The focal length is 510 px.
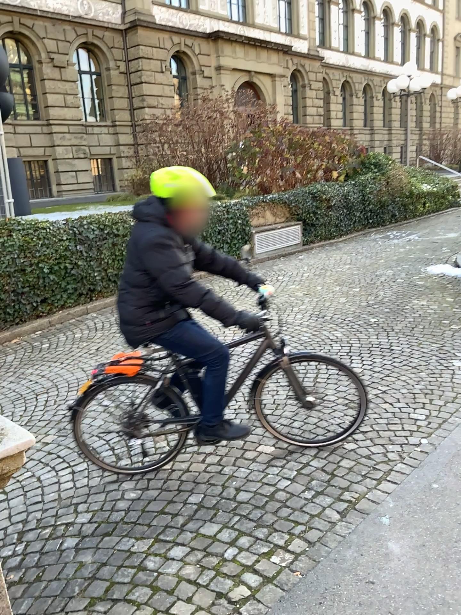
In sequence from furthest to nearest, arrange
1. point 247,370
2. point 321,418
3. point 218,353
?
1. point 321,418
2. point 247,370
3. point 218,353

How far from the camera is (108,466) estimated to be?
3.25 metres

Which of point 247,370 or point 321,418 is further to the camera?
point 321,418

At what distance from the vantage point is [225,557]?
2.31m

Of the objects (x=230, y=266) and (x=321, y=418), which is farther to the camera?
(x=321, y=418)

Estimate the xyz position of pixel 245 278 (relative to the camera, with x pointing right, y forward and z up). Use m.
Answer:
(0.09, 3.03, 0.13)

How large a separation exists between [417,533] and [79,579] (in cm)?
157

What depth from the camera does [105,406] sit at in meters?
3.99

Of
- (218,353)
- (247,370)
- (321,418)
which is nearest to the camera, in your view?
(218,353)

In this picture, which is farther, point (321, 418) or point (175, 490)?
point (321, 418)

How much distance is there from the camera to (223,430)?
295cm

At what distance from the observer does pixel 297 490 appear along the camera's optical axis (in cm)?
279

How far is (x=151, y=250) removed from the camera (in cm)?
249

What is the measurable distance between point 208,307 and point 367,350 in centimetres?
278

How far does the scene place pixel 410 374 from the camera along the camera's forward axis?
14.1 feet

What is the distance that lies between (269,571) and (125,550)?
2.37 ft

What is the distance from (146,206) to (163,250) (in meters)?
0.23

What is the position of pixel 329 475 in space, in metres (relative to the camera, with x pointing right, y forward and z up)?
(0.57, 2.91, -1.00)

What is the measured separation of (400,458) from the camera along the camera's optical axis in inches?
120

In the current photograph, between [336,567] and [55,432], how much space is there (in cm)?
255

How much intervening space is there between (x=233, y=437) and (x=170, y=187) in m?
1.45

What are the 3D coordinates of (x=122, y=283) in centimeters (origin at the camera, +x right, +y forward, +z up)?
(-55, 261, 9)

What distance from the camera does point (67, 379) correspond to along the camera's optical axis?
4.90 meters
